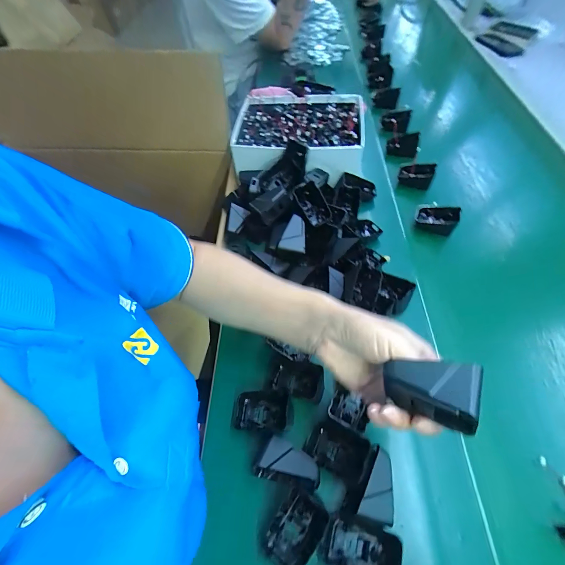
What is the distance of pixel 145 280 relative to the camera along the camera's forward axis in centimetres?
27.0

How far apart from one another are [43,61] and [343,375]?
1321 mm

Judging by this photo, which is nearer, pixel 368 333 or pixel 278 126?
pixel 368 333

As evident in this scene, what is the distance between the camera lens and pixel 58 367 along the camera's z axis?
14.3 cm

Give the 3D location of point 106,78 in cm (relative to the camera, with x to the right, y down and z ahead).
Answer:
(-51.9, -60.2, 88.6)

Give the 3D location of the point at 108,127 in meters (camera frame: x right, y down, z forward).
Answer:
(-0.597, -0.533, 1.030)

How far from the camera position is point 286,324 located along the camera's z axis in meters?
0.30

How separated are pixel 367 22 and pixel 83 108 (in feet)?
3.59

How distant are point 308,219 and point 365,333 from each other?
0.28 metres

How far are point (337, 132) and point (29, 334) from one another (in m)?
0.64

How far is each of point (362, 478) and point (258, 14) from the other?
1370 millimetres

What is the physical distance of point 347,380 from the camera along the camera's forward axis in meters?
0.27

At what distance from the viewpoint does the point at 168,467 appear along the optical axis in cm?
20.5

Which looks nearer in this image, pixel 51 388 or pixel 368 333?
pixel 51 388

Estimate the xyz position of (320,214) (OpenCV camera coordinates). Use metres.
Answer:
(0.062, -0.112, 0.490)

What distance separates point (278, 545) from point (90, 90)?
1.23m

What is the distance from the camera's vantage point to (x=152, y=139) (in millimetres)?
954

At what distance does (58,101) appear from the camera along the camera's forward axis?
101.4 cm

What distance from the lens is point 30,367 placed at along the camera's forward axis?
141mm

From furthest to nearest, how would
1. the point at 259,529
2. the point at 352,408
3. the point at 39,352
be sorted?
the point at 352,408
the point at 259,529
the point at 39,352

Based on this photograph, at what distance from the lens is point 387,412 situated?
0.724ft

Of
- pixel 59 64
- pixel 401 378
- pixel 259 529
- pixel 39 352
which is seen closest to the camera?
pixel 39 352

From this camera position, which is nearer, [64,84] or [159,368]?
[159,368]
